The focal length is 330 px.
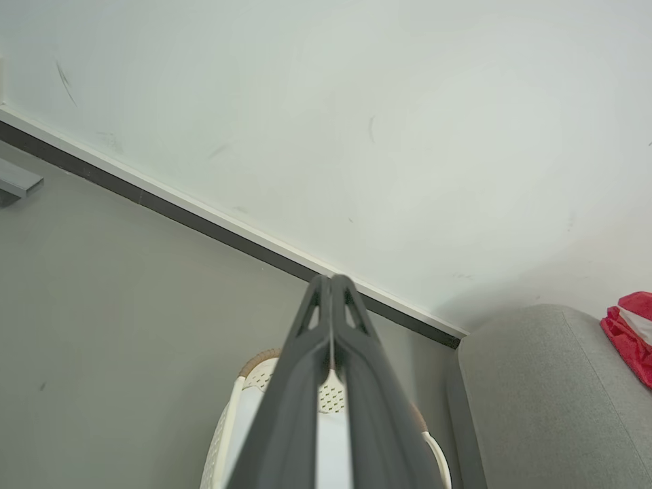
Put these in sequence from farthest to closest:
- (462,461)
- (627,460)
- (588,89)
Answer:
(462,461), (588,89), (627,460)

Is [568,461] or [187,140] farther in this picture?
[187,140]

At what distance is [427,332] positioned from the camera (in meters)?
0.878

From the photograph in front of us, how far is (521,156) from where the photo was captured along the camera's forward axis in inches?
22.64

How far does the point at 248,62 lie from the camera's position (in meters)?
0.517

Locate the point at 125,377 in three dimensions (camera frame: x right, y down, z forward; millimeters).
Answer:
(-287, 191, 458)

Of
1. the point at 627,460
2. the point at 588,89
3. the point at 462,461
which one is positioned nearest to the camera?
the point at 627,460

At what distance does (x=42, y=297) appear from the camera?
474 millimetres

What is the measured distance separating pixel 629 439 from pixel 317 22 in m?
0.718

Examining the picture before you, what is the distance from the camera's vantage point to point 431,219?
66.9 centimetres

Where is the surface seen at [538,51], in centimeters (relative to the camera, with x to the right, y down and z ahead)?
(30.8, -27.9, 48.0)

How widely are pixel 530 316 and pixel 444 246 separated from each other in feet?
0.687

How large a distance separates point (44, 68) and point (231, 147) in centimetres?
32.8

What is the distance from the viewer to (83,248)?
559mm

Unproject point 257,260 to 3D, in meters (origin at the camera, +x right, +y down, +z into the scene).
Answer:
(-0.156, 0.037, 0.760)

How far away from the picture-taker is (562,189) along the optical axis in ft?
1.992

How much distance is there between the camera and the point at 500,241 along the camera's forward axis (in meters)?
0.688

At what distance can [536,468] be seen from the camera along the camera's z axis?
46.6 centimetres

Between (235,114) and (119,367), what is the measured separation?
43.7 cm

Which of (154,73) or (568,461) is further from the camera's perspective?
(154,73)

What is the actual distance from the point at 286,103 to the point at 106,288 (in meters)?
0.424

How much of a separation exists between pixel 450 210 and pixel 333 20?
0.388m

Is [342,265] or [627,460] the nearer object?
[627,460]
